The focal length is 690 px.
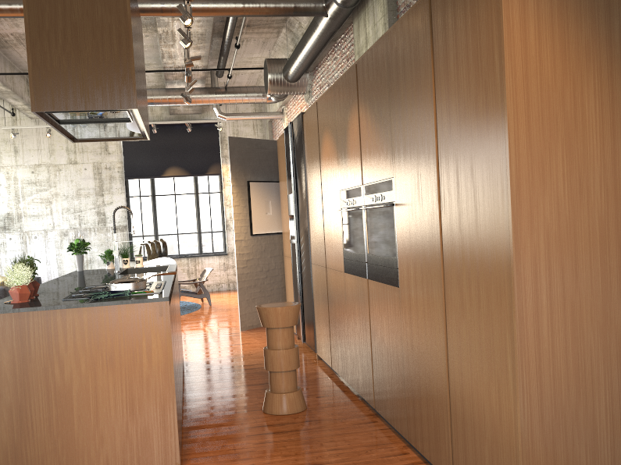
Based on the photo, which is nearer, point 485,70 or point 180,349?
point 485,70

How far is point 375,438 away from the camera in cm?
531

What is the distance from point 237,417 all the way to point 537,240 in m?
3.72

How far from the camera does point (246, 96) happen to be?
1417cm

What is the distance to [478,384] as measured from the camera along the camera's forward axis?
367cm

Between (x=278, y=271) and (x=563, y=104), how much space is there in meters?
8.88

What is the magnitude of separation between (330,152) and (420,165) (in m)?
2.68

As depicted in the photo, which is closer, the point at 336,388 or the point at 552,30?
the point at 552,30

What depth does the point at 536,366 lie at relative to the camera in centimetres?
323

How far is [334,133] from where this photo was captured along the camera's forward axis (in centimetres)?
676

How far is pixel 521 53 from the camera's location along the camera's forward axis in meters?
3.21

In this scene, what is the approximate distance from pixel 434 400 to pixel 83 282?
3.66 metres

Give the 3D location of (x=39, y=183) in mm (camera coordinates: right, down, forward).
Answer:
(-6836, -1227, 17517)

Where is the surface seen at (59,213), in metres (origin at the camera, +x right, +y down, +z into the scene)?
(-6.36, -0.48, 17.60)

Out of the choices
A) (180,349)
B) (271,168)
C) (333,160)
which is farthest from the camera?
(271,168)

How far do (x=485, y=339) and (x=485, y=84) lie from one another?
1285mm

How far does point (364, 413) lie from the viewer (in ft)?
19.6

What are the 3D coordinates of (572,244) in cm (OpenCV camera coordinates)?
(124, 6, 326)

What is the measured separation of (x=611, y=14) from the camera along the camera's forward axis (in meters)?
3.29

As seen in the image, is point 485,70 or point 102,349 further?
point 102,349

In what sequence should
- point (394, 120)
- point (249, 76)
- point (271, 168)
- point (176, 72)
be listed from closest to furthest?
1. point (394, 120)
2. point (271, 168)
3. point (176, 72)
4. point (249, 76)

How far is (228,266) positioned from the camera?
60.3 ft

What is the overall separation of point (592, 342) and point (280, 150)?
7694 millimetres
